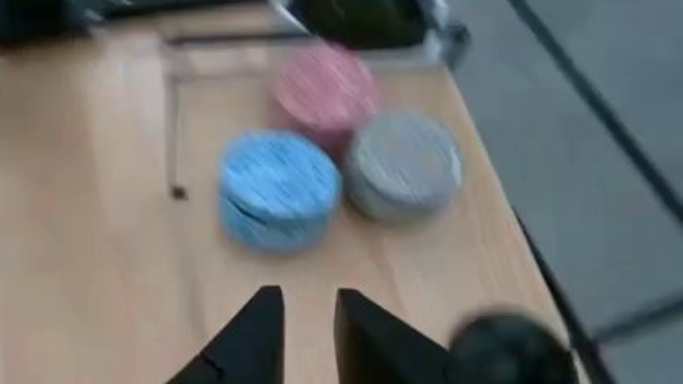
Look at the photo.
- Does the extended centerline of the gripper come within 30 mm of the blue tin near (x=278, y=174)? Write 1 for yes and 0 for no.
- 1
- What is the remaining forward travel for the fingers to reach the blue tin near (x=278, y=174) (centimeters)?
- Approx. 16.0 cm.
